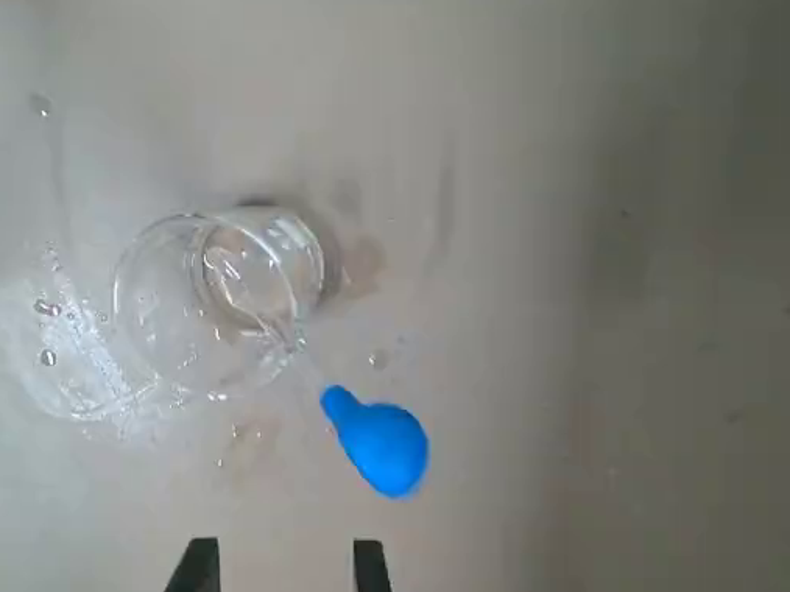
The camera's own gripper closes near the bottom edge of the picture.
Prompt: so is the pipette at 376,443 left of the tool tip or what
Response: no

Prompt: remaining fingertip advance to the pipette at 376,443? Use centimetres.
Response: 5.7 cm from the fingertips.

